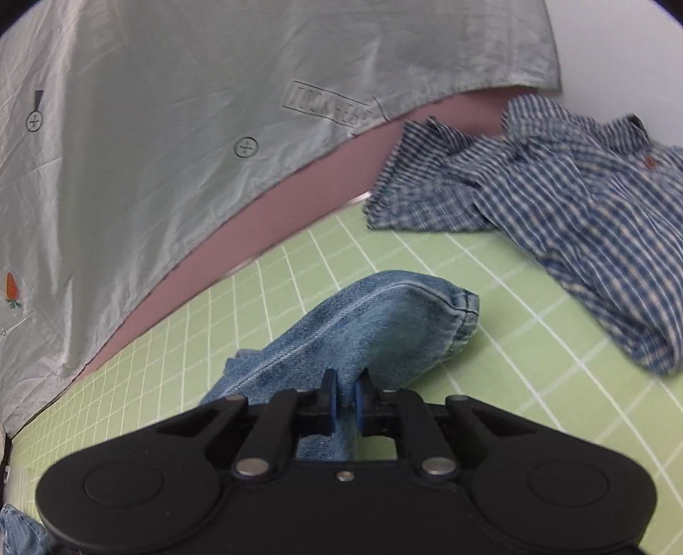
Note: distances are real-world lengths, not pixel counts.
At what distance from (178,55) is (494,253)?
0.379 meters

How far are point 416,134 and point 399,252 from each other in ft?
0.596

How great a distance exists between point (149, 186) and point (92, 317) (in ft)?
0.739

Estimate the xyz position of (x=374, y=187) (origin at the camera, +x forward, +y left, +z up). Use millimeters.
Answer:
(353, -31, 123)

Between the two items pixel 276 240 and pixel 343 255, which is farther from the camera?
pixel 276 240

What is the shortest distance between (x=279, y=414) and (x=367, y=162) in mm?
361

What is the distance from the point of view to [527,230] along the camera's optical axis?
21.0 cm

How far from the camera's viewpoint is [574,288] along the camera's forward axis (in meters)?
0.184

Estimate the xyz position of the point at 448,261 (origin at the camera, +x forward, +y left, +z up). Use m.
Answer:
(0.256, -0.084, 0.027)

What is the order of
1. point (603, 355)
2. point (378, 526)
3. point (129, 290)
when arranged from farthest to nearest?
point (129, 290)
point (603, 355)
point (378, 526)

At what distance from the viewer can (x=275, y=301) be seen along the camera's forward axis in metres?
0.312

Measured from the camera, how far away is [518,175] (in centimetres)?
21.2

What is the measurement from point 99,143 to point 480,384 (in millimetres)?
436

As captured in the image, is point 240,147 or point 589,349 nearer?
point 589,349

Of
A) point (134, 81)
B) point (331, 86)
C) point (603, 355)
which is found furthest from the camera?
point (331, 86)

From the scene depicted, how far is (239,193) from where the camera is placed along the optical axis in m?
0.364

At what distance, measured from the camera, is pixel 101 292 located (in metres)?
0.355

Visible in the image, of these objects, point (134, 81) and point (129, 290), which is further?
point (129, 290)

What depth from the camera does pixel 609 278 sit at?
161 mm

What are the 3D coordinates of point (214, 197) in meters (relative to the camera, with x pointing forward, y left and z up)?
(0.357, 0.165, 0.121)

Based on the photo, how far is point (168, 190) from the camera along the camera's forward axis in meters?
0.330

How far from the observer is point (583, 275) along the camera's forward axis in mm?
183

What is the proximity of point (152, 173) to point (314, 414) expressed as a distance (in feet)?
1.191
